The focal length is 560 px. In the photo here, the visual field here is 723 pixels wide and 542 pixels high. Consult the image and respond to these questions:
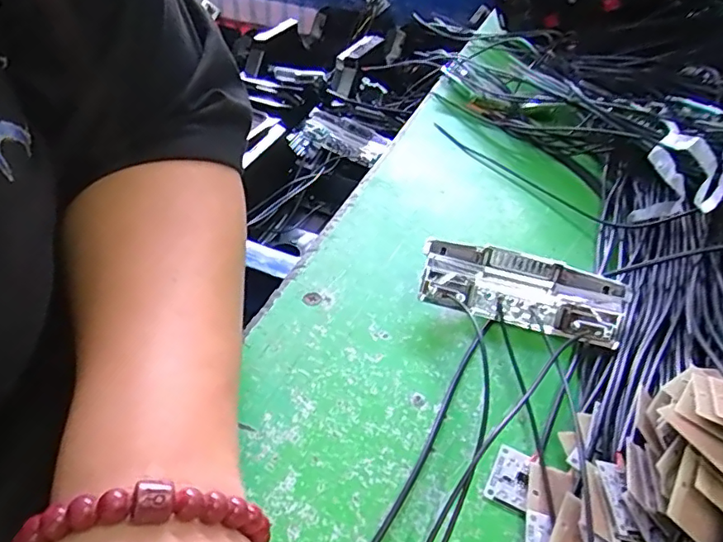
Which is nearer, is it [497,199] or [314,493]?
[314,493]

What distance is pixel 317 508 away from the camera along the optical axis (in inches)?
8.28

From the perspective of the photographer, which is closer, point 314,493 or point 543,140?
point 314,493

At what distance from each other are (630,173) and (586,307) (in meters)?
0.147

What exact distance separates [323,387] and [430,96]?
0.297 meters

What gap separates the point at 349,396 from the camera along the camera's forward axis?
24.8 centimetres

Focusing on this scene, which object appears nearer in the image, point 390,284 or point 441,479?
point 441,479

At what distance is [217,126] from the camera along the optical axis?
25.6 cm

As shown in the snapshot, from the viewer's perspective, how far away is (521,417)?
240 mm

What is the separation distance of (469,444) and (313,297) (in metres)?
0.108

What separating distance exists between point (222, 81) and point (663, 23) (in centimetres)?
33.2

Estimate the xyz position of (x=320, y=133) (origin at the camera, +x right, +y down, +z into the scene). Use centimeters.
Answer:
(-4.4, -14.7, 59.7)

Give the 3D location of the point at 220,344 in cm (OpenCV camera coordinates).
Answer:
(-5.0, 2.6, 19.9)

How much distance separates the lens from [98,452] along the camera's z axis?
15.4cm

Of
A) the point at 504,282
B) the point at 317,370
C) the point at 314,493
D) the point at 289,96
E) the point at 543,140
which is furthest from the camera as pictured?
the point at 289,96

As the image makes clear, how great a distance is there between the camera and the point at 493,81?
1.486 ft

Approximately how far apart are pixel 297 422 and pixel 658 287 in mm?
195

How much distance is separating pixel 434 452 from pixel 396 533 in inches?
1.46

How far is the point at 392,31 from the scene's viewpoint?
2.697ft

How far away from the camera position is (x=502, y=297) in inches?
11.08

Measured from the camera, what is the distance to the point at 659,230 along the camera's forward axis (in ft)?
1.070

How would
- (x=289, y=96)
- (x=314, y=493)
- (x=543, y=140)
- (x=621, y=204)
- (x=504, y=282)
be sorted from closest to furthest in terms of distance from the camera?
(x=314, y=493)
(x=504, y=282)
(x=621, y=204)
(x=543, y=140)
(x=289, y=96)

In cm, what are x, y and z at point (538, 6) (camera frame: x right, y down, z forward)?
(17.6, -26.3, 55.6)
